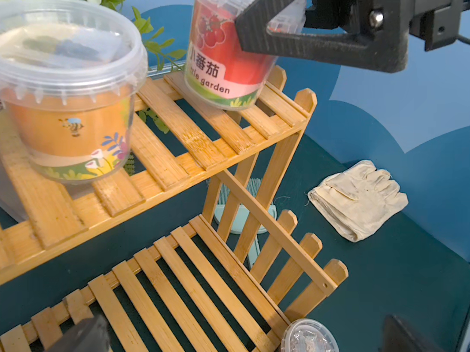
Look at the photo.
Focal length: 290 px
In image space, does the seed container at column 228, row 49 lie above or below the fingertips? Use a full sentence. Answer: The seed container at column 228, row 49 appears above the fingertips in the 2D image.
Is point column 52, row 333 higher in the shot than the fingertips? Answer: No.
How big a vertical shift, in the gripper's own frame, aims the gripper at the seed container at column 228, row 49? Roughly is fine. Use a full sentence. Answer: Aligning the fingers with the seed container, as seen in the wrist camera, takes a vertical move of 67 mm up.
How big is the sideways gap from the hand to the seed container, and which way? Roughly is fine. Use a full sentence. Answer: Seen from the wrist camera, the seed container is offset from the fingertips by 8 mm left.
